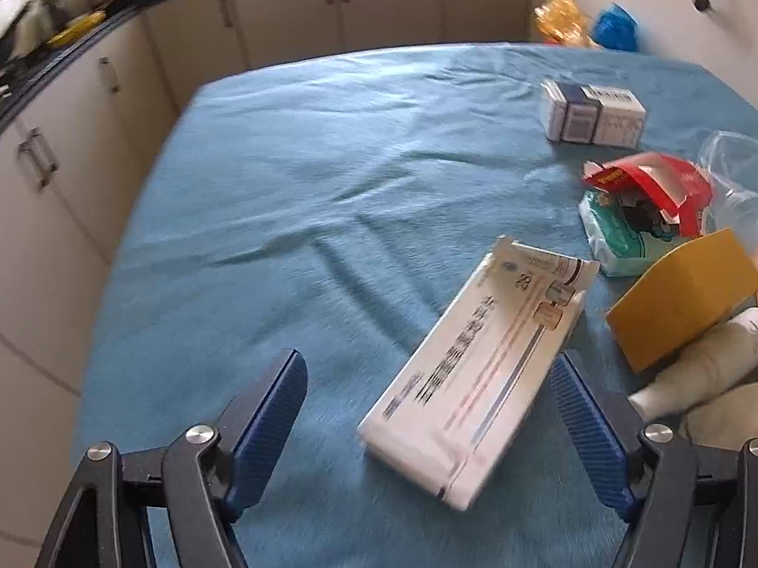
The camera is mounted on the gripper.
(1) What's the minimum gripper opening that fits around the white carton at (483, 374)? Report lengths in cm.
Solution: Approx. 5.0 cm.
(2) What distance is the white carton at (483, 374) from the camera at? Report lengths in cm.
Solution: Approx. 14.5 cm.
